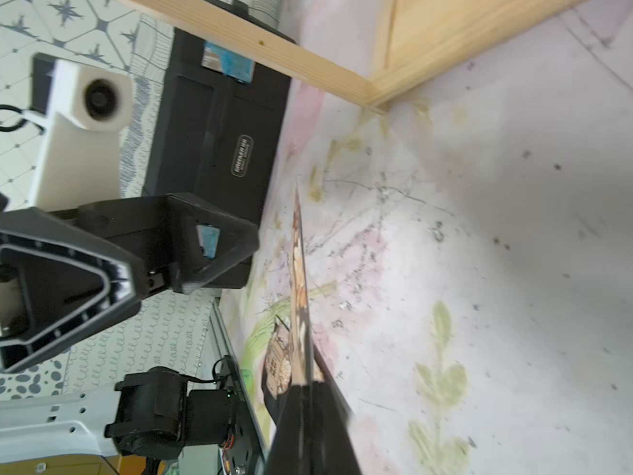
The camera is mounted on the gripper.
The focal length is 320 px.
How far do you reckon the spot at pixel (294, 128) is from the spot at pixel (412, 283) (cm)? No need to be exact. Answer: 32
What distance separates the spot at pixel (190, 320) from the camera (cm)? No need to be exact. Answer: 74
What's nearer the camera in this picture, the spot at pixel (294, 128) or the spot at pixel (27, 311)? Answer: spot at pixel (27, 311)
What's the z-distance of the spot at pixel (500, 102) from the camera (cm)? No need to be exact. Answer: 18
